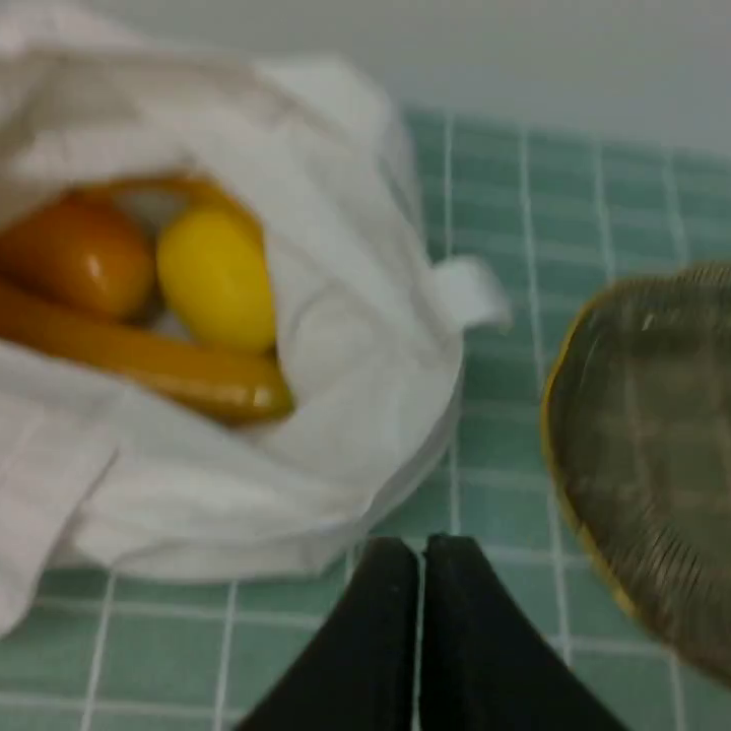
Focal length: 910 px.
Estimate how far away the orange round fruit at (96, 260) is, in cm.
37.6
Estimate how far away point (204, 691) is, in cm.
36.1
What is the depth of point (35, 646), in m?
0.358
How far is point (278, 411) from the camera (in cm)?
37.0
